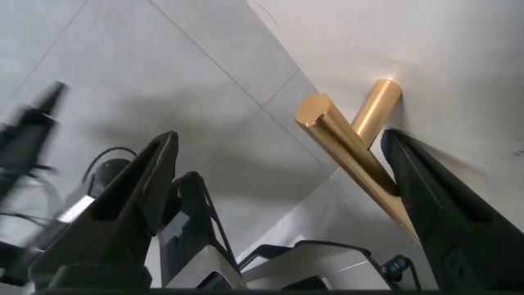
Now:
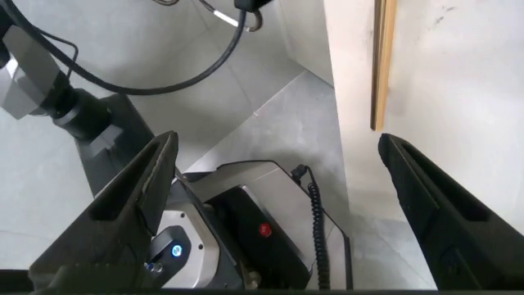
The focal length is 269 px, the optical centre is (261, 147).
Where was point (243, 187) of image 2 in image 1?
[323, 278]
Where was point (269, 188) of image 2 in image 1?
[353, 284]
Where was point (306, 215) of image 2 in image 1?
out of view
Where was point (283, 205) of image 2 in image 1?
out of view
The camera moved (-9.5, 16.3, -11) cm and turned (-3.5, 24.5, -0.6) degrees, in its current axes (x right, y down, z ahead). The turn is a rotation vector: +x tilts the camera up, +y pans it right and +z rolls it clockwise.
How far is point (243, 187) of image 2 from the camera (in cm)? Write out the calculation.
Match in image 1: (323, 278)
Lens distortion: small
Corrected for the turn = (323, 278) rotated by (3.5, -24.5, 0.6) degrees = (205, 258)
Parallax in y = 258 - 187 = 71 px
Pixels from centre = 258 - 147 = 111 px
Depth = (focal length · move down - pixels from centre · move ahead) / parallax = (269 · 16.3 - 111 · (-11)) / 71 = (4384.7 - (-1221)) / 71 = 5605.7 / 71 = 79.0 cm
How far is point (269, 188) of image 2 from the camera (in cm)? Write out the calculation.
Match in image 1: (353, 284)
Lens distortion: small
Corrected for the turn = (353, 284) rotated by (3.5, -24.5, 0.6) degrees = (232, 258)
Parallax in y = 258 - 188 = 70 px
Pixels from centre = 258 - 147 = 111 px
Depth = (focal length · move down - pixels from centre · move ahead) / parallax = (269 · 16.3 - 111 · (-11)) / 70 = (4384.7 - (-1221)) / 70 = 5605.7 / 70 = 80.1 cm
